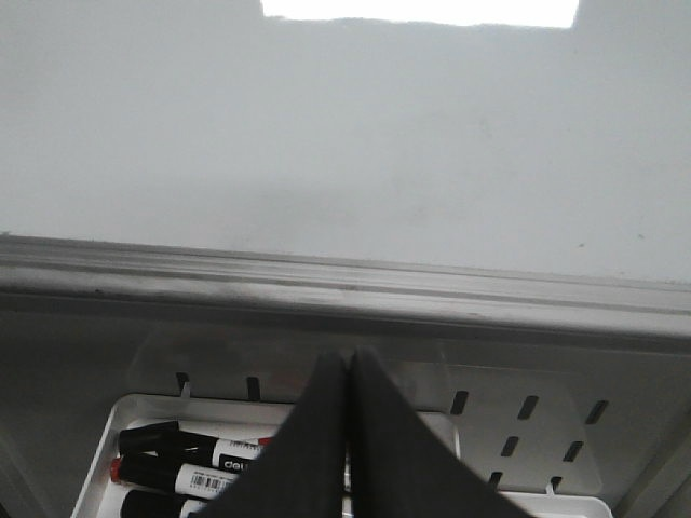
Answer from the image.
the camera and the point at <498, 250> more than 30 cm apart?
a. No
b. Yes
a.
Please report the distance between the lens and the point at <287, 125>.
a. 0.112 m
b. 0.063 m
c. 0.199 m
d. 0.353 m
c.
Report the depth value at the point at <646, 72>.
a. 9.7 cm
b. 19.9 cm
b.
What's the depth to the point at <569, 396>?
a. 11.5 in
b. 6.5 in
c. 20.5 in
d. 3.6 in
a.
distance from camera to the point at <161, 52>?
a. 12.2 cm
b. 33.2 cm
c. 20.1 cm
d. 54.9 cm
c.
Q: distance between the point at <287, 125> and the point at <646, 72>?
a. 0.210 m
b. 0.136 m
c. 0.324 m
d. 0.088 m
b.
